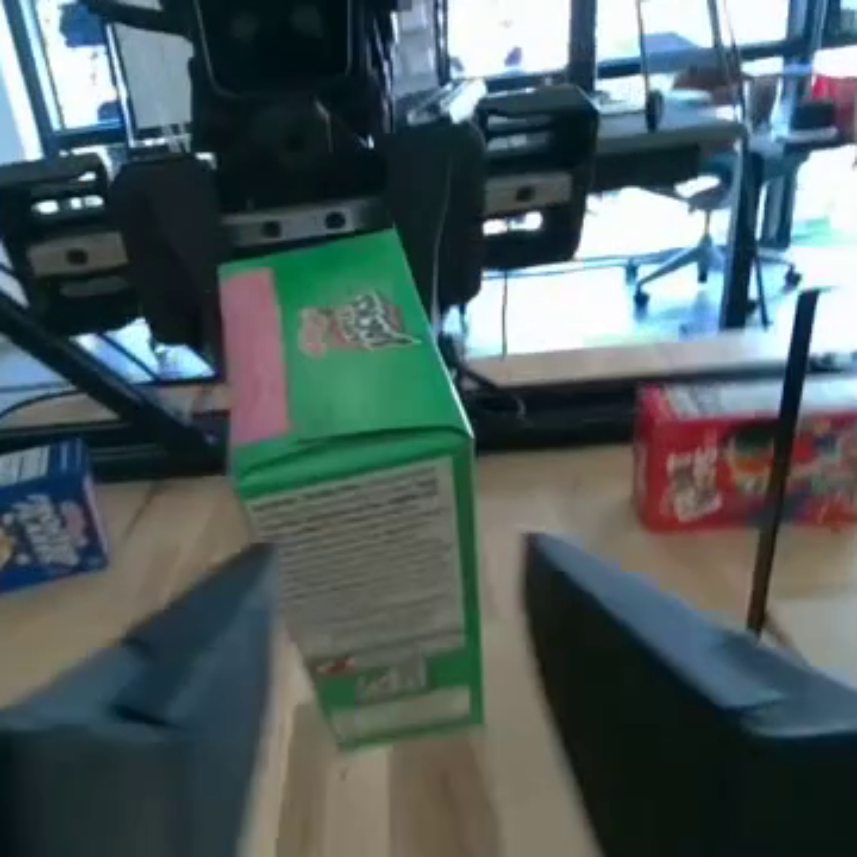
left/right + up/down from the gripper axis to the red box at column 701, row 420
18.8cm right, then 8.4cm down
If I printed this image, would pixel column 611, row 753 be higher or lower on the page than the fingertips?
lower
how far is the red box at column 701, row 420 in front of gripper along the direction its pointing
29.3cm
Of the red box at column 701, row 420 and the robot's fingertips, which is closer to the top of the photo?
the red box at column 701, row 420
